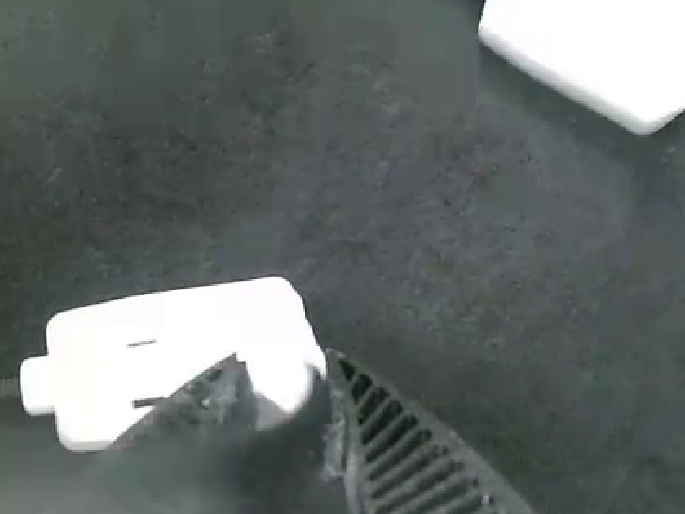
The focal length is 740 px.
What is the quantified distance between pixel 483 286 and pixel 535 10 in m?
0.062

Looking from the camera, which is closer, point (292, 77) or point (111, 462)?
point (111, 462)

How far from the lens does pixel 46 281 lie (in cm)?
16.1

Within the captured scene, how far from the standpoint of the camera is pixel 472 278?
0.168m

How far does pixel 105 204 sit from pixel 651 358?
0.127 metres

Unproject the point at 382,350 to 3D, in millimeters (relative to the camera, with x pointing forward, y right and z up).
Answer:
(164, 9, -21)

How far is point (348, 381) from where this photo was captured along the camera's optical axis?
0.418ft

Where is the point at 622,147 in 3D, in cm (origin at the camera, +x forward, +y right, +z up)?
(17.4, 6.5, 2.5)

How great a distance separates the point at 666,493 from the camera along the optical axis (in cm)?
16.4

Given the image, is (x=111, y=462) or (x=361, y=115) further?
(x=361, y=115)

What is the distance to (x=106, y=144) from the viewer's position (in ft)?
0.546

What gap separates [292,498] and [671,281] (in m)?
0.098

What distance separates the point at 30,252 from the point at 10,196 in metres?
0.013

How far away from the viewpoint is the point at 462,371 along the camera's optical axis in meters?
0.165

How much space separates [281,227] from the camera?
0.167 meters

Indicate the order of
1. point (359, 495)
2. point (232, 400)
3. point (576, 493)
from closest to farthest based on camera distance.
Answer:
point (359, 495), point (232, 400), point (576, 493)

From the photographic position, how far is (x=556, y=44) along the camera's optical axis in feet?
0.552

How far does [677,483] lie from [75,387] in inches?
5.08

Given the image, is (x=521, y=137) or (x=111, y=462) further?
(x=521, y=137)

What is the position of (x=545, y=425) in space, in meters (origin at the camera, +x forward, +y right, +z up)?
(0.164, 0.045, -0.037)

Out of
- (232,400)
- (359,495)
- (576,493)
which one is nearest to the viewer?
(359,495)

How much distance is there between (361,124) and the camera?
0.171 meters

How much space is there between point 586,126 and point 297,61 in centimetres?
6.9
